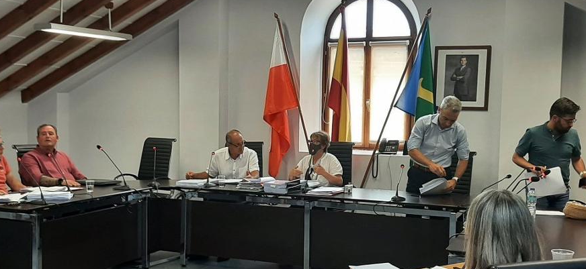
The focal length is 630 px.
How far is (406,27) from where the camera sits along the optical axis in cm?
719

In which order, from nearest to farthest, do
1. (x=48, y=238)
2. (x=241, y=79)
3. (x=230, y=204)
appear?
(x=48, y=238) → (x=230, y=204) → (x=241, y=79)

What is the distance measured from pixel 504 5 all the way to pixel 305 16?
217 centimetres

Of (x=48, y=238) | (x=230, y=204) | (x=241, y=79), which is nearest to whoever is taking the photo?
(x=48, y=238)

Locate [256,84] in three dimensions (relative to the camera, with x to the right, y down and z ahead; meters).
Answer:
(-0.44, -0.60, 7.64)

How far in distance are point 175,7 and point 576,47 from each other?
176 inches

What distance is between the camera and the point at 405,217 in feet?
15.2

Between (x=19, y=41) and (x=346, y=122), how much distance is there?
3.76 metres

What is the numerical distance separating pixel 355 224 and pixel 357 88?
9.56ft

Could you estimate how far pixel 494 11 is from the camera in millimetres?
6538

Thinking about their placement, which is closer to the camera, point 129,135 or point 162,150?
point 162,150

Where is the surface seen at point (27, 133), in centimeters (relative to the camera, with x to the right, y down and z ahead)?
(-359, -1, 860)

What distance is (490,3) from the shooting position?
258 inches

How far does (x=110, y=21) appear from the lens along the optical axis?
713cm

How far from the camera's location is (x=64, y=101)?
8594 millimetres

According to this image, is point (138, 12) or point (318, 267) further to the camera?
point (138, 12)

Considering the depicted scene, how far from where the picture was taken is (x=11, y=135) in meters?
8.35

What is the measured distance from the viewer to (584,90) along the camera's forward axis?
6.33 metres

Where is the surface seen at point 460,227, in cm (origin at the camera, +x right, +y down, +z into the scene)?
(120, 67, 451)

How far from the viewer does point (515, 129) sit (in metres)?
6.27

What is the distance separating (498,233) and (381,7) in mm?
5836

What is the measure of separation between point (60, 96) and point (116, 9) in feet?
6.33

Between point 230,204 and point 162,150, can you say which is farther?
point 162,150
